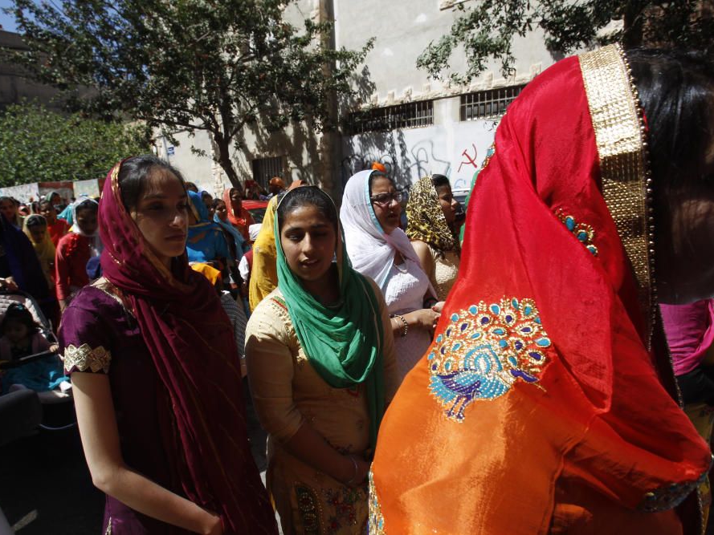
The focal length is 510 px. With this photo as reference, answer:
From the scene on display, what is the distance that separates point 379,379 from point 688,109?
1454 millimetres

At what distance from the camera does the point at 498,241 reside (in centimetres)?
84

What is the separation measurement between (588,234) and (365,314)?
1301 mm

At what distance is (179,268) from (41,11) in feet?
42.2

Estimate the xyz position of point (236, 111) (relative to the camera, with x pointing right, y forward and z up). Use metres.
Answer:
(-3.62, 15.06, 4.70)

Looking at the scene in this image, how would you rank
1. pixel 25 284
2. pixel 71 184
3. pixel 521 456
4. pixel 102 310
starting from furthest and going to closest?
pixel 71 184 → pixel 25 284 → pixel 102 310 → pixel 521 456

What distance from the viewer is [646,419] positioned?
0.75 m

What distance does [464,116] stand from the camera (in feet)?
35.2

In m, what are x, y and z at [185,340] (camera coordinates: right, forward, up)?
(-0.55, 1.59, -0.23)

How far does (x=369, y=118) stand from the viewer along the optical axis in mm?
12854

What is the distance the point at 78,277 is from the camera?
5.00 m

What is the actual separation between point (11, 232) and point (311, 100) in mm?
8995

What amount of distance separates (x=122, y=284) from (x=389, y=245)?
1617 mm

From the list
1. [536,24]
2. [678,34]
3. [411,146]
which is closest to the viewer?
[678,34]

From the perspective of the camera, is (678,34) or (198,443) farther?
(678,34)

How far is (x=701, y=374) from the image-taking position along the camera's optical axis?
226cm

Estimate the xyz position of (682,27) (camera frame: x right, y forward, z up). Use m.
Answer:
(3.80, 6.06, 2.81)

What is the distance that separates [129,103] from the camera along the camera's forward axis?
1210 cm

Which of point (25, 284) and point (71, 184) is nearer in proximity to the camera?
point (25, 284)

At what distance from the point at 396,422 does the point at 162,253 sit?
114cm

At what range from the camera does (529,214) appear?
31.5 inches

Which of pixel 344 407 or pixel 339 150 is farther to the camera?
pixel 339 150

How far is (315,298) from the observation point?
2.01 meters
